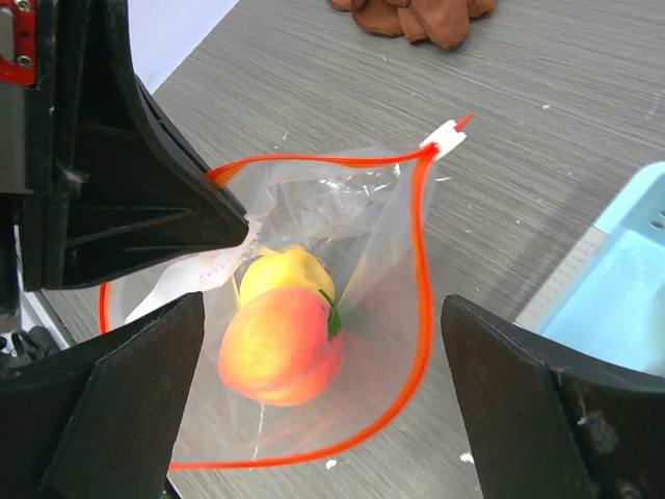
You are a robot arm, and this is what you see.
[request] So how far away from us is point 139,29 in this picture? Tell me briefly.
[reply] I'd estimate 0.573 meters.
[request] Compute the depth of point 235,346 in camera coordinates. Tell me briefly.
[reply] The camera is 0.237 meters from point 235,346.
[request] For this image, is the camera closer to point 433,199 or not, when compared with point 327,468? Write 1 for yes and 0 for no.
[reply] 0
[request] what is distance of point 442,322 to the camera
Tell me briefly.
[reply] The camera is 0.149 meters from point 442,322.
